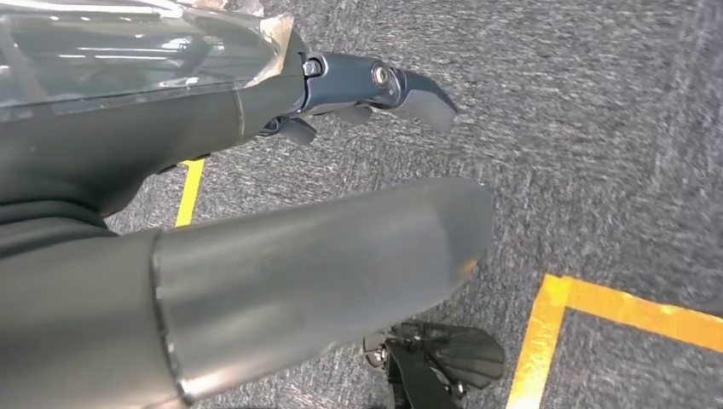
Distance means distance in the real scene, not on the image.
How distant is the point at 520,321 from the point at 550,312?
0.117ft

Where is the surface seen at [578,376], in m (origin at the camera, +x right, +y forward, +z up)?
(0.250, 0.422, -0.195)

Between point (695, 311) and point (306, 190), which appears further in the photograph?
point (306, 190)

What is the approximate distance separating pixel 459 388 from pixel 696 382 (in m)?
0.244

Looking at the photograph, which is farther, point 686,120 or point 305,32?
point 305,32

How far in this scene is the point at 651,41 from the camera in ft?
1.353

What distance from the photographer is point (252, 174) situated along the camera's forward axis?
0.573 meters

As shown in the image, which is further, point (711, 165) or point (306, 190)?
point (306, 190)

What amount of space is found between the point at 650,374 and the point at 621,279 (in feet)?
0.346

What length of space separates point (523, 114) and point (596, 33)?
0.398 feet

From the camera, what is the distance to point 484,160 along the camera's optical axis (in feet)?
1.521

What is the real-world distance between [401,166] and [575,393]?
0.340m

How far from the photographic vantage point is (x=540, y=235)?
0.441m

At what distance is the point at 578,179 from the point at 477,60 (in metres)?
0.194

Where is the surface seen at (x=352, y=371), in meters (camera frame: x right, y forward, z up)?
(-0.013, 0.512, -0.229)

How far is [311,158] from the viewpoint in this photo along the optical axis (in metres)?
0.539

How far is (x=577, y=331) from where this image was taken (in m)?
0.424

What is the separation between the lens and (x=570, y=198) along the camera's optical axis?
17.01 inches

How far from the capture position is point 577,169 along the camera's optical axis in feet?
1.415

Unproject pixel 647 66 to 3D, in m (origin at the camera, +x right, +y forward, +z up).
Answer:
(0.323, 0.413, 0.159)

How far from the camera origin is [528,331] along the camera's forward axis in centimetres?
44.1
